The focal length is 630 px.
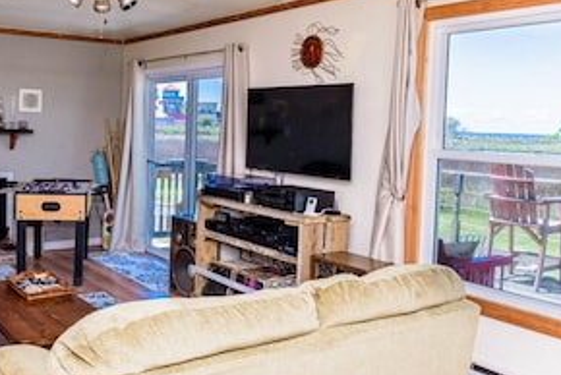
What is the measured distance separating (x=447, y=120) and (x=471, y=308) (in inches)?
64.3

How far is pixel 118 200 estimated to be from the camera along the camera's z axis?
21.8ft

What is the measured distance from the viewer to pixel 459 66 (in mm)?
3895

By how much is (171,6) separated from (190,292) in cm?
235

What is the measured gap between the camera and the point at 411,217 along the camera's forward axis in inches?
161

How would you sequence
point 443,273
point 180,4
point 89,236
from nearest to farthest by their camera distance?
point 443,273, point 180,4, point 89,236

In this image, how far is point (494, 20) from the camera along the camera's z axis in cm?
366

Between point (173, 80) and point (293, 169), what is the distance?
2239mm

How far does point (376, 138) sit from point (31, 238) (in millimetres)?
4110

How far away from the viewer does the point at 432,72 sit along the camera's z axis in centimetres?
394

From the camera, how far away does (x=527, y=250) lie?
12.1 feet

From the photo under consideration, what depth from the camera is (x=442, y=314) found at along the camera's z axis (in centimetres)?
250

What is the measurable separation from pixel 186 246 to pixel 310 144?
1.43 meters

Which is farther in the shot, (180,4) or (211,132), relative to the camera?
(211,132)

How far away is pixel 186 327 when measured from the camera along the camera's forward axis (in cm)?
183

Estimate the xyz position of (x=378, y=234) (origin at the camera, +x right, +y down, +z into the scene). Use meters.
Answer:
(0.59, 0.29, 4.13)

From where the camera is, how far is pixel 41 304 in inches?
138

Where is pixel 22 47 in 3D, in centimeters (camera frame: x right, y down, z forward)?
(-275, -149, 629)

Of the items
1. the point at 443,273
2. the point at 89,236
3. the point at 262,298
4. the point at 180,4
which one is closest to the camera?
the point at 262,298

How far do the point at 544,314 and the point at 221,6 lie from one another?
3.17m

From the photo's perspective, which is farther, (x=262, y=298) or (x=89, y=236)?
(x=89, y=236)

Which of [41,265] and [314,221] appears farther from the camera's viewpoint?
[41,265]

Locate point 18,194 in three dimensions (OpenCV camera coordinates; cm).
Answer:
(-221, 6, 505)
